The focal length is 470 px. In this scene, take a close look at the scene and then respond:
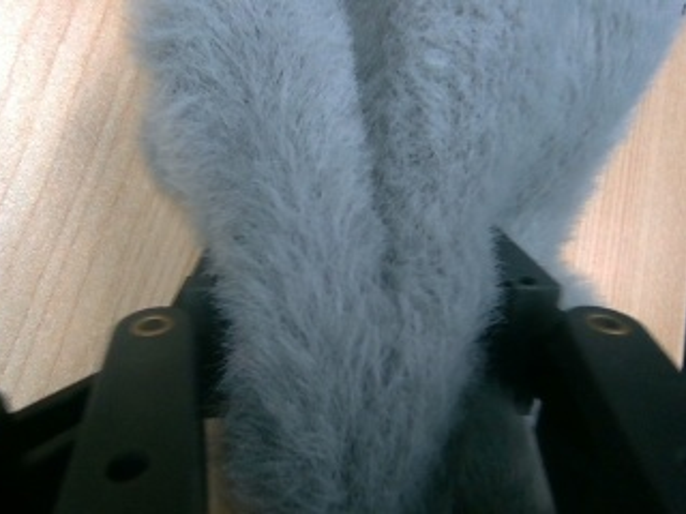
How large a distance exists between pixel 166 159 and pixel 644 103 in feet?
0.53

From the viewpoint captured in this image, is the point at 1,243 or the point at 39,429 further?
the point at 1,243

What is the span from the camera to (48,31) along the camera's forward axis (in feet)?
0.33

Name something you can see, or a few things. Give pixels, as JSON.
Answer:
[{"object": "grey mitten", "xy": [359, 193]}]

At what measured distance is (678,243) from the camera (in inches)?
6.38

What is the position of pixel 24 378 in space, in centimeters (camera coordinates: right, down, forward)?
(-6.4, 2.4, 8.9)

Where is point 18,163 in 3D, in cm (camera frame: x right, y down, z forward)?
(-6.8, -2.0, 9.3)

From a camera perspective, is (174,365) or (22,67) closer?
(174,365)

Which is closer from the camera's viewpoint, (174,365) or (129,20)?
(174,365)

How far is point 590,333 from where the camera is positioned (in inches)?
2.84

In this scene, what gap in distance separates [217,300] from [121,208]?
37 mm

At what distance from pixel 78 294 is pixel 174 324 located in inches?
1.43

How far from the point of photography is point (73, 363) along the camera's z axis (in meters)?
0.09

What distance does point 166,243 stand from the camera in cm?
10.2

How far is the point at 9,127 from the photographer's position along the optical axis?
9.4 cm

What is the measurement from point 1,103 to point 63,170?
1.8 centimetres

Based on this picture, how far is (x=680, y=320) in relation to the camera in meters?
0.16

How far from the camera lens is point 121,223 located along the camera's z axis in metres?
0.10
